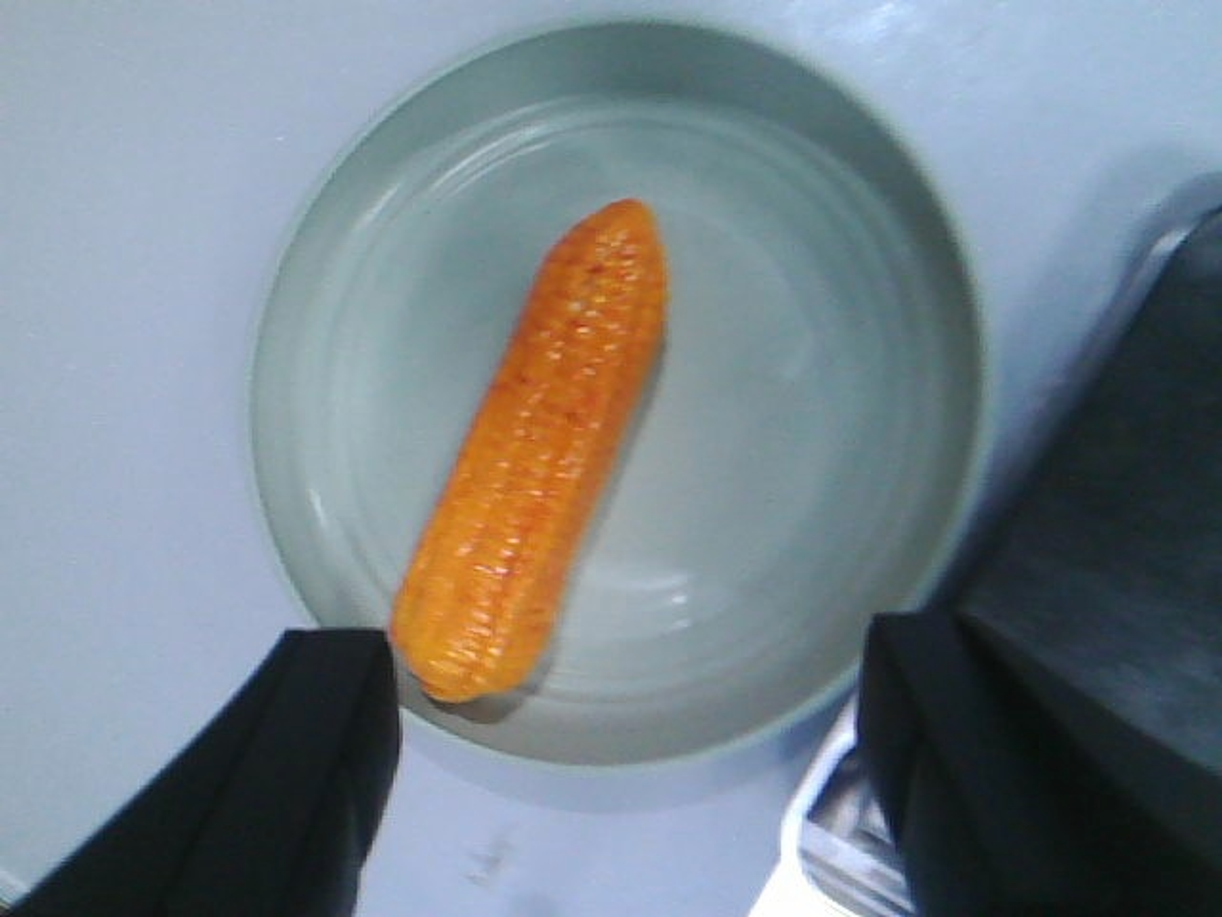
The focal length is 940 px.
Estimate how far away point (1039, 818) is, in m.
0.081
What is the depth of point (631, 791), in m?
0.268
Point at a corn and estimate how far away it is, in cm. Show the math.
Pixel: (482, 593)
Endpoints: (438, 700), (645, 207)
Apparent size = sqrt((645 - 438)^2 + (700 - 207)^2) = 535 px
Real size: about 13.3 cm
Distance from the camera = focal length * real size / apparent size = 940 * 13.3 / 535 = 23.4 cm
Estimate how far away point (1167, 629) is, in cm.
21.0
